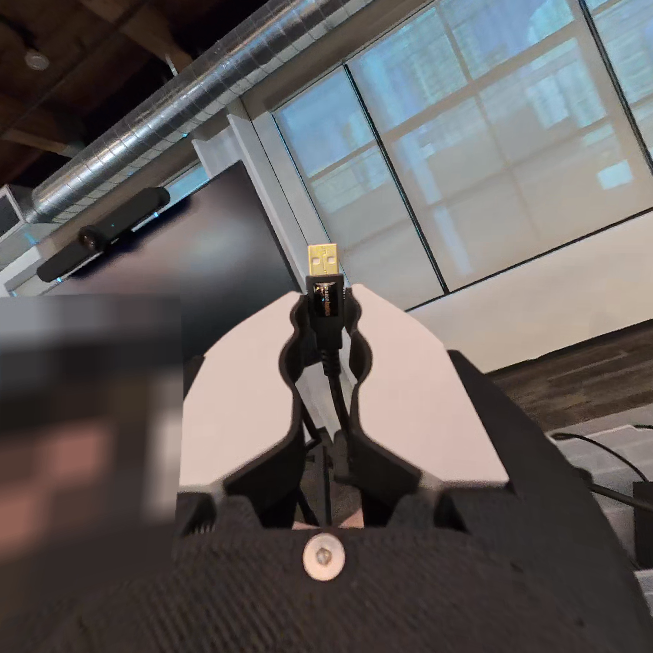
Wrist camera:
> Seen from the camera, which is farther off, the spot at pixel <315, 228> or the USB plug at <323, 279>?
The spot at pixel <315, 228>
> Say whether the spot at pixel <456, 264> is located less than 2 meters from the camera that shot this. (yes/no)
No
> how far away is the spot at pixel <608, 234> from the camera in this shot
2.41 meters
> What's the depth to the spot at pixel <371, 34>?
2.56 meters
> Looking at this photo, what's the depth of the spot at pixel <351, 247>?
3.01 meters
